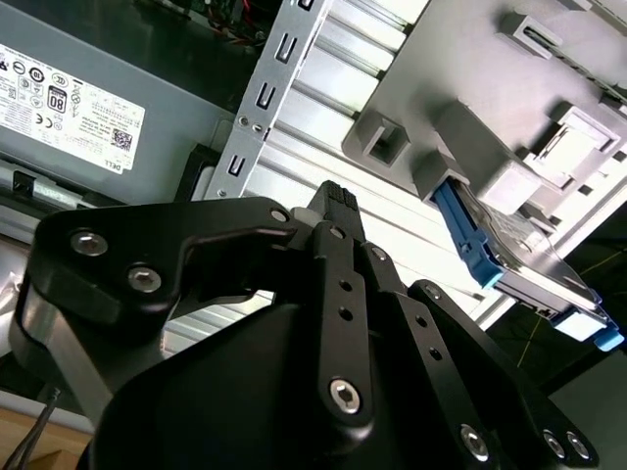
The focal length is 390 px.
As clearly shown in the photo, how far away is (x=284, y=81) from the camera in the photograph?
168 mm

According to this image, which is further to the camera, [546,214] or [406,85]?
[546,214]

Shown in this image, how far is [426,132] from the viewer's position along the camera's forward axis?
34.8cm

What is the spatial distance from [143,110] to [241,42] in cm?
14.2

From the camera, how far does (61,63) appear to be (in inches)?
7.23

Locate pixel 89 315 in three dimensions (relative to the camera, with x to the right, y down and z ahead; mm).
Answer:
(-40, 15, 68)

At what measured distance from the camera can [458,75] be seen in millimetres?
321

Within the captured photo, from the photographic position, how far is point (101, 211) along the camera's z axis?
0.267ft

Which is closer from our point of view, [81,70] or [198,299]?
[198,299]

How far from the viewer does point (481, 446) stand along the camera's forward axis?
0.066 metres

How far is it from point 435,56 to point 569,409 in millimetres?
1982

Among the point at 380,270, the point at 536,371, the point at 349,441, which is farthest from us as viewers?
the point at 536,371

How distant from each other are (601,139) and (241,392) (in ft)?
1.278

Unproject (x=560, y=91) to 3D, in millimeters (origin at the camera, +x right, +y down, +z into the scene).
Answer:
(208, -119, 321)

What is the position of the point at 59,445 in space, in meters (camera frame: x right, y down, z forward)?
(-0.596, 0.500, 0.903)

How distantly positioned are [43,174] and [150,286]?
0.193 m

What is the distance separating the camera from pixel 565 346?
1.625 m

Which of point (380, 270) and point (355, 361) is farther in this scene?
point (380, 270)

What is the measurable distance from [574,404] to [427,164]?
1885 millimetres

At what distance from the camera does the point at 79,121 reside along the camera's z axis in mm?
198

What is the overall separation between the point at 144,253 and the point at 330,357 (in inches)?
1.65

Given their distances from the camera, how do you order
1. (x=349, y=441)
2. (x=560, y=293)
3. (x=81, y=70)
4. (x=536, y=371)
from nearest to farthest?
(x=349, y=441), (x=81, y=70), (x=560, y=293), (x=536, y=371)

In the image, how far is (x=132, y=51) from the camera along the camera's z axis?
0.196 metres
